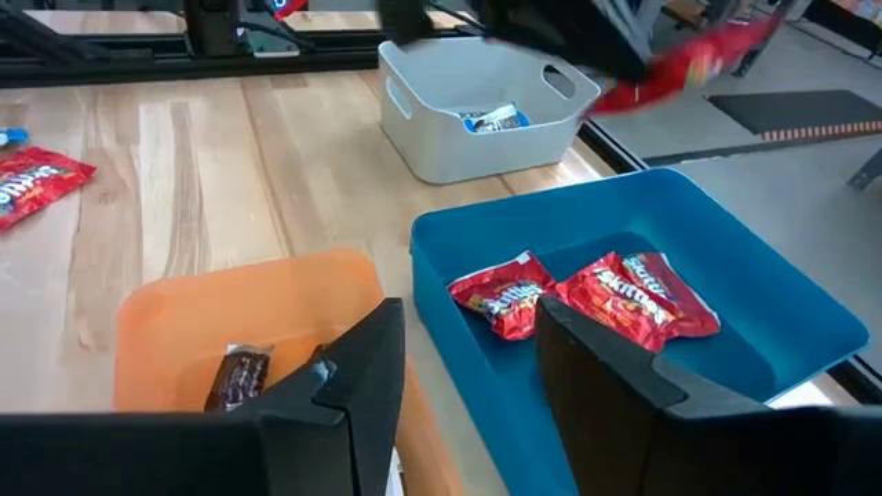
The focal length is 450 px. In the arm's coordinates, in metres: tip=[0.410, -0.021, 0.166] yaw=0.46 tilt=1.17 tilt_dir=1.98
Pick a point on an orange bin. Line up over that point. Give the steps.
Orange bin: pixel (179, 324)
Spot straight below the gripper: below the picture
Offset right in the picture ≈ -0.139 m
Offset up in the picture ≈ 0.081 m
Picture right, in the arm's axes = (cos(yaw), sin(yaw)) = (cos(0.46), sin(0.46)) = (0.896, 0.444)
Picture up, in the arm's axes = (-sin(yaw), cos(yaw)) = (-0.444, 0.896)
Move = offset right × picture right + offset up × picture up = -0.139 × (0.896, 0.444) + 0.081 × (-0.444, 0.896) = (-0.161, 0.011) m
Goal = tip + move = (0.410, -0.021) + (-0.161, 0.011) = (0.249, -0.010) m
Distance to move = √((-0.161)² + 0.011²) = 0.161 m
Lined up already (within 0.02 m)? 0.161 ≥ 0.02, so no
